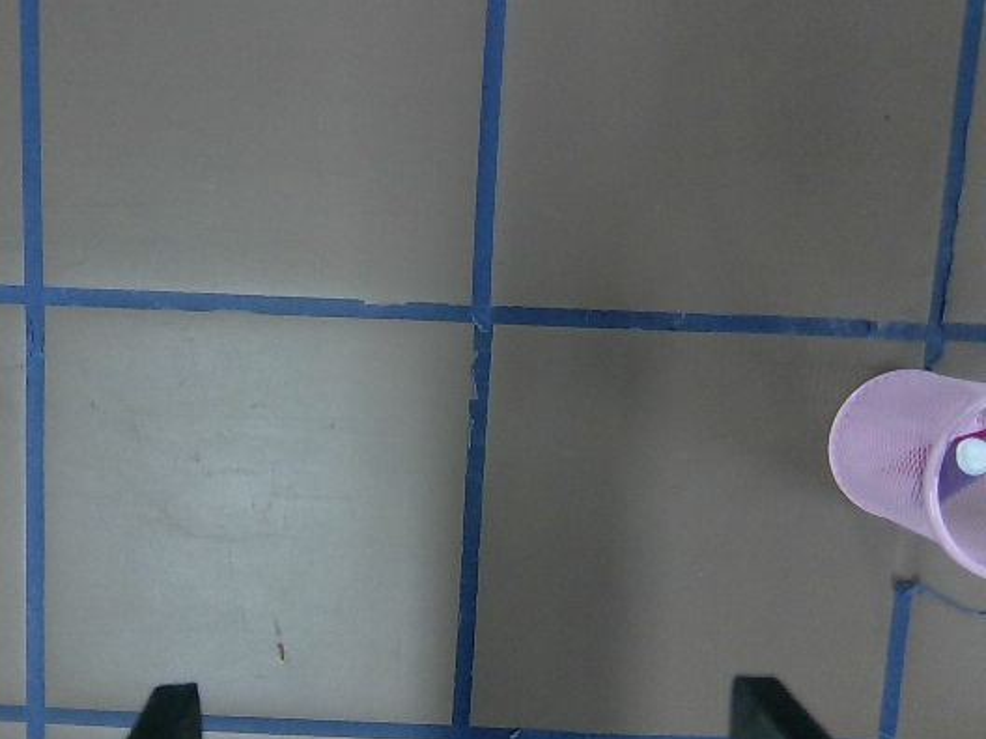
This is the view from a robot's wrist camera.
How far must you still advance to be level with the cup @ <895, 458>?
24.7cm

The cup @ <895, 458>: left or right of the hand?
right

